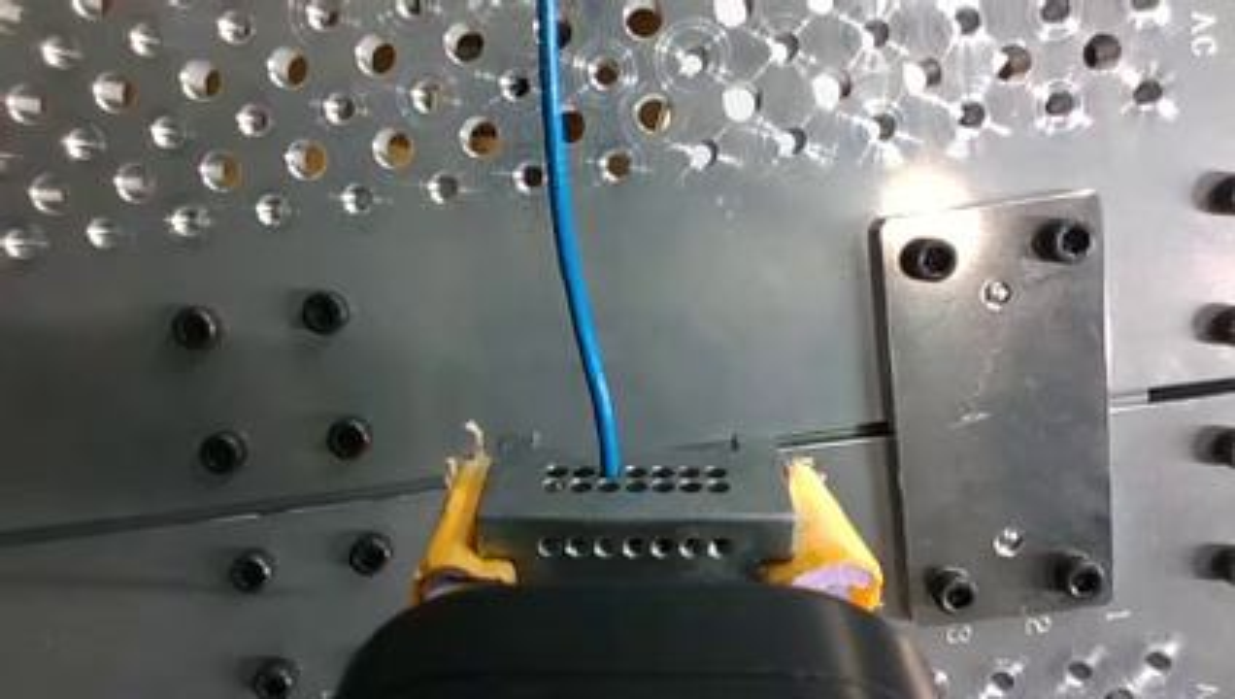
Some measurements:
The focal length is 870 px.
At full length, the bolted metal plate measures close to 3.9 inches.
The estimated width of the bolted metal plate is 2.0 inches.
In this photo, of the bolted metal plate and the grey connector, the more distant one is the bolted metal plate.
